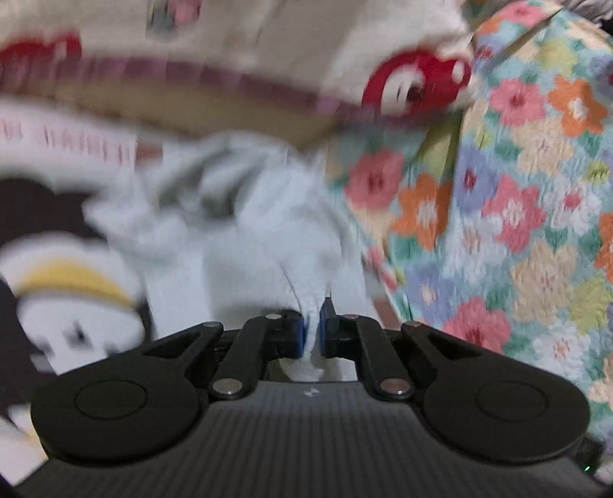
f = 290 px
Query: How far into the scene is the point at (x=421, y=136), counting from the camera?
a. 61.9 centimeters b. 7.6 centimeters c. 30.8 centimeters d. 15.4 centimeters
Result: a. 61.9 centimeters
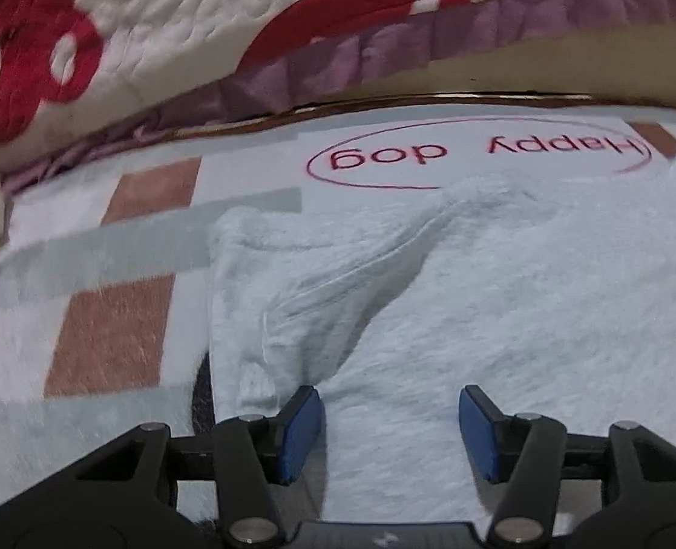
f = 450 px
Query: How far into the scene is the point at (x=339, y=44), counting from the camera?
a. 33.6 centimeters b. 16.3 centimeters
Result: a. 33.6 centimeters
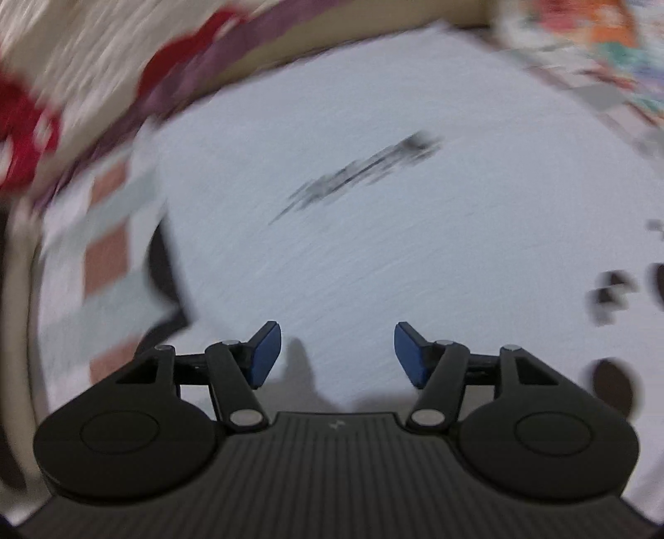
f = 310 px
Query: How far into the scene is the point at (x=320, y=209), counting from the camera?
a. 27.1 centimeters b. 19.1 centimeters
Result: a. 27.1 centimeters
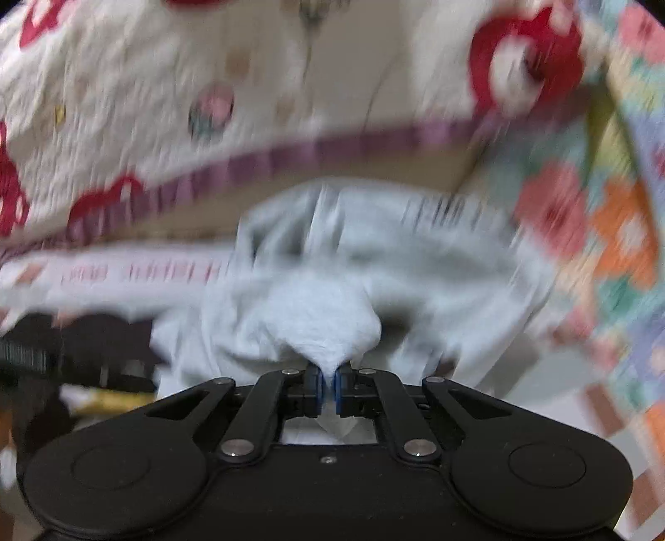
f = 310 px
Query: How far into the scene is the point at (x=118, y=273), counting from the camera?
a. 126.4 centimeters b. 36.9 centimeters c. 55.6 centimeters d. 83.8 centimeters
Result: b. 36.9 centimeters
